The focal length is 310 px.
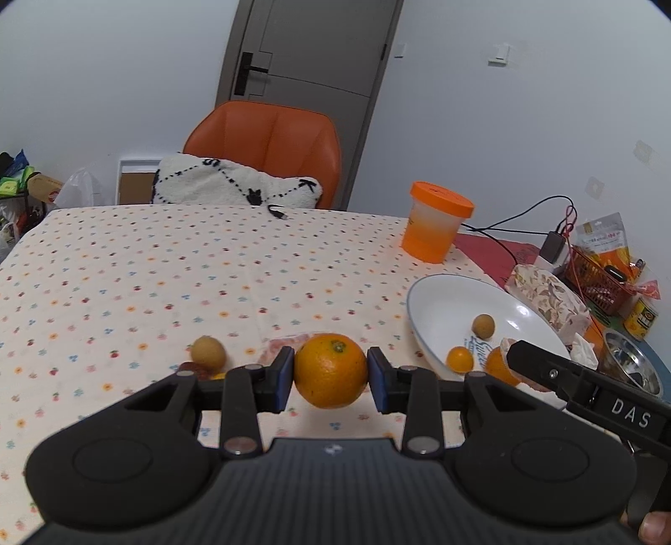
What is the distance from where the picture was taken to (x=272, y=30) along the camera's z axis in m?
1.150

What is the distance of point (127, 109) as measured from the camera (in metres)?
1.110

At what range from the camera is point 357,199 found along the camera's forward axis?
5.874 feet

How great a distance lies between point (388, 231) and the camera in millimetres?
521

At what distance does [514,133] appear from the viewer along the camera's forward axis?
839 mm

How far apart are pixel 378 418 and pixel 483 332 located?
0.165 metres

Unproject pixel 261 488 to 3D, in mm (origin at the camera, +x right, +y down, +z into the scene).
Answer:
(-13, 38, 46)

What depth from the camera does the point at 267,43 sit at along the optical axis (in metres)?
1.187

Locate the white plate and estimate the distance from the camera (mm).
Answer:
(436, 302), 325 mm

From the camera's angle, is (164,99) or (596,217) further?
(164,99)

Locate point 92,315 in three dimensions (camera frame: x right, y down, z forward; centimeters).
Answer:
(-20.9, 3.0, 21.0)

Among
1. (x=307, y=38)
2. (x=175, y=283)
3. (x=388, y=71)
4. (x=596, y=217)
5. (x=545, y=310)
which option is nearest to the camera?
(x=175, y=283)

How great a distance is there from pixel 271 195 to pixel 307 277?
510 millimetres

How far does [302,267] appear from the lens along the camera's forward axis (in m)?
0.360

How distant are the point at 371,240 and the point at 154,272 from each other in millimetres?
314

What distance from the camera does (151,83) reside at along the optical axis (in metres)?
1.093

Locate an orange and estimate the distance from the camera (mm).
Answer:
(330, 369), 131 mm

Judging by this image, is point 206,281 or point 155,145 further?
point 155,145

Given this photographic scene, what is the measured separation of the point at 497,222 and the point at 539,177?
0.230 meters
